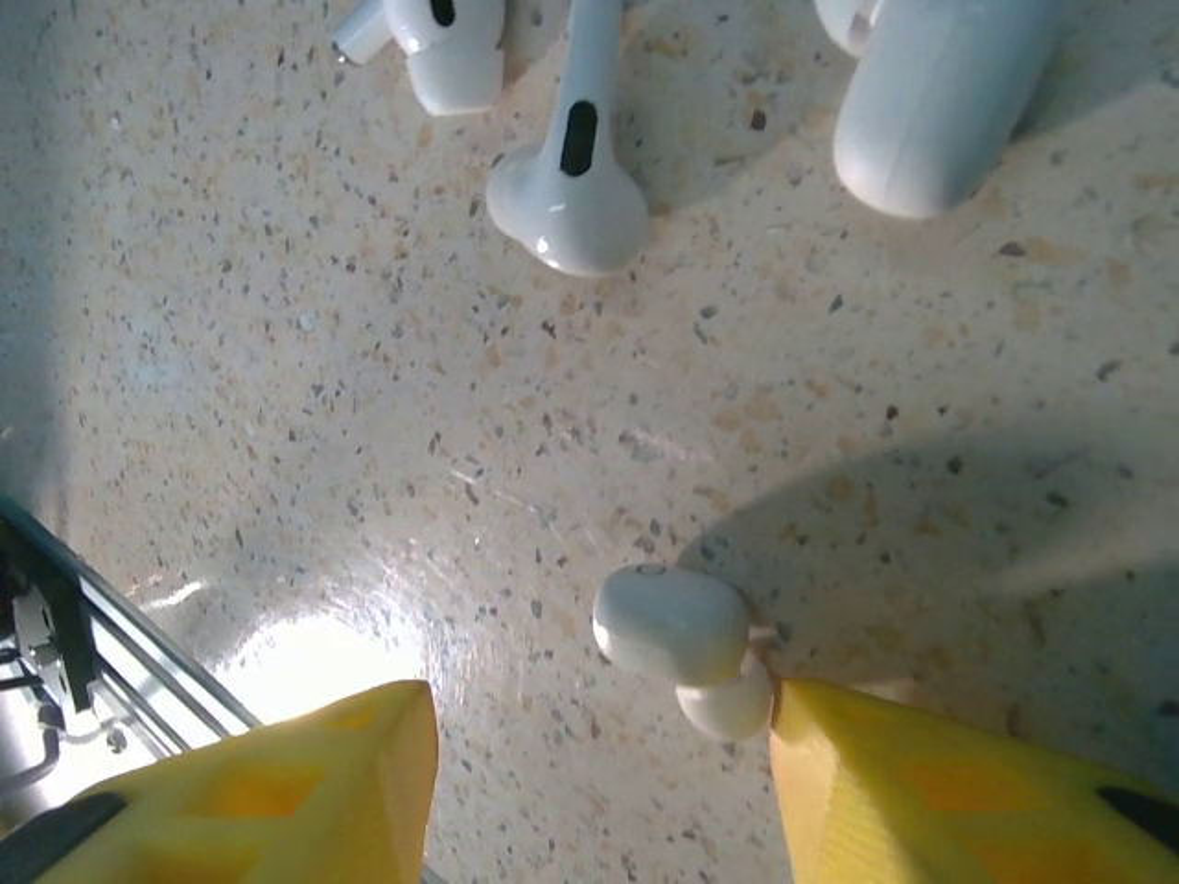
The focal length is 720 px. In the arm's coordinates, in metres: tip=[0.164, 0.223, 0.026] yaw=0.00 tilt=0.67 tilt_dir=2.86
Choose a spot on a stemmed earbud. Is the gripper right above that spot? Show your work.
Stemmed earbud: pixel (573, 175)
Where the gripper would land: (637, 687)
Offset right in the image ~ -0.005 m
Offset up in the image ~ 0.066 m
Image right, in the arm's axes = (cos(yaw), sin(yaw)) = (cos(0.00), sin(0.00)) = (1.000, 0.000)
Image up, in the arm's axes = (-sin(yaw), cos(yaw)) = (0.000, 1.000)
Move = offset right * image right + offset up * image up = -0.005 * (1.000, 0.000) + 0.066 * (0.000, 1.000) = (-0.005, 0.066) m
Goal = tip + move = (0.164, 0.223) + (-0.005, 0.066) = (0.159, 0.289) m
Length of the move = sqrt((-0.005)**2 + 0.066**2) = 0.066 m
Lined up (within 0.02 m)? 0.066 >= 0.02, so no
